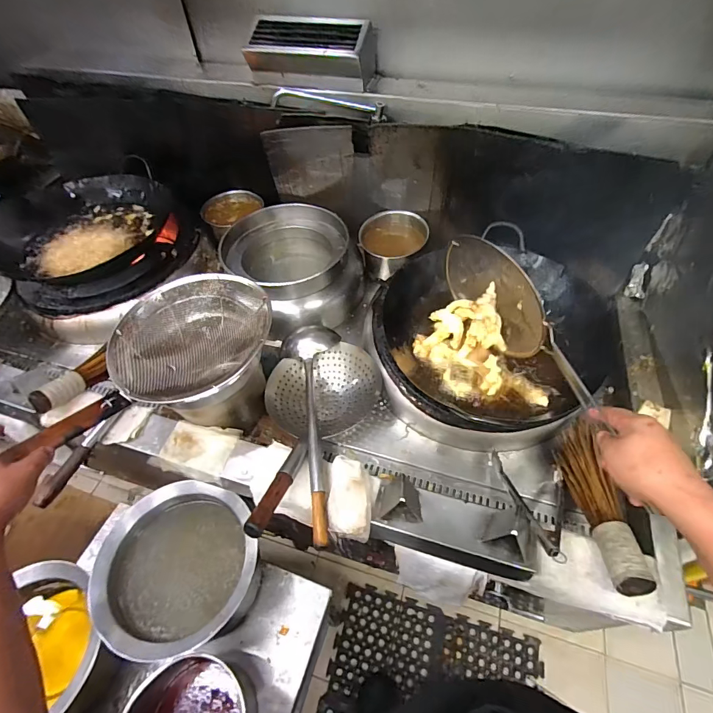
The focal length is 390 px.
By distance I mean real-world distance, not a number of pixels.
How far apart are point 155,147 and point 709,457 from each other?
1720 mm

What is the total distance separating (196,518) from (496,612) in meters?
0.992

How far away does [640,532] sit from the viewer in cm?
65.7

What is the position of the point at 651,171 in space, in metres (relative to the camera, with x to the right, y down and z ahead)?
(0.575, -0.361, 0.763)

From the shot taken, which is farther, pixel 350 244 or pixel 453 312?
pixel 350 244

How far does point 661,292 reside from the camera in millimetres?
858

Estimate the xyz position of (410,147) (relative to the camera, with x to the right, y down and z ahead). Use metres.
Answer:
(0.128, -0.494, 0.925)

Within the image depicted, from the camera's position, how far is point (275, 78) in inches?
35.56

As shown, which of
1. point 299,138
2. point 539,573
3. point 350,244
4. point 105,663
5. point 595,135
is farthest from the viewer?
point 350,244

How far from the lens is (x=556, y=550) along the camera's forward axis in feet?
1.818

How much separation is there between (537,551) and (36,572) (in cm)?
87.7

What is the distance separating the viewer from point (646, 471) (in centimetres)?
38.5

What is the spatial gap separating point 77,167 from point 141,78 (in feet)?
1.196

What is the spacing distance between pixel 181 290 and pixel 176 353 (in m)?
0.129

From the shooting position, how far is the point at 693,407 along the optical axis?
0.682 m

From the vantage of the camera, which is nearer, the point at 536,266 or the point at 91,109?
the point at 536,266

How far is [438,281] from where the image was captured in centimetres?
91.4

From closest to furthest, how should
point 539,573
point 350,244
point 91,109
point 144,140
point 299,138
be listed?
1. point 539,573
2. point 299,138
3. point 350,244
4. point 91,109
5. point 144,140

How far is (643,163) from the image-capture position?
2.491ft

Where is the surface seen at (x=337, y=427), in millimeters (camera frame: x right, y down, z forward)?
(-40, 148, 816)

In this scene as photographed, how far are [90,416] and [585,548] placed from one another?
2.547 feet

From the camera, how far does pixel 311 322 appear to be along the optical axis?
0.958m
